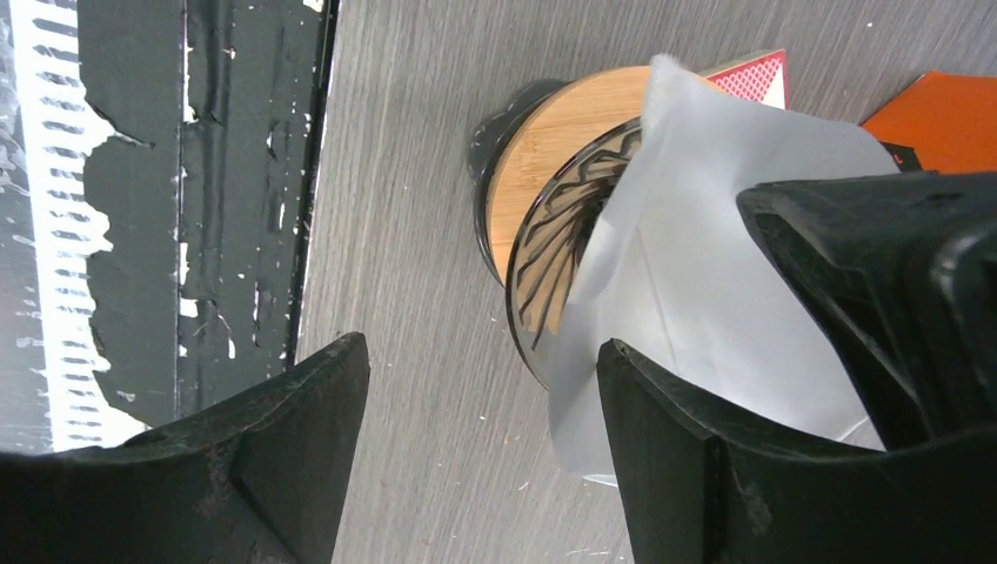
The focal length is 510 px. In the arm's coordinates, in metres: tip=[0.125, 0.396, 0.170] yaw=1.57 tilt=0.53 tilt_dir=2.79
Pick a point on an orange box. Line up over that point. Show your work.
Orange box: pixel (936, 120)
Going straight down, the gripper lands at: (433, 219)
Error right in the picture ≈ 0.270 m
Error up in the picture ≈ 0.054 m
Picture right, in the arm's axes = (cos(yaw), sin(yaw)) = (cos(1.57), sin(1.57)) = (0.001, 1.000)
Picture up, in the arm's axes = (-sin(yaw), cos(yaw)) = (-1.000, 0.001)
Move = error right × picture right + error up × picture up = 0.270 × (0.001, 1.000) + 0.054 × (-1.000, 0.001) = (-0.054, 0.270) m
Goal = tip + move = (0.125, 0.396) + (-0.054, 0.270) = (0.071, 0.666) m
Distance to move = √((-0.054)² + 0.270²) = 0.275 m
Lined up already (within 0.02 m)? 0.275 ≥ 0.02, so no
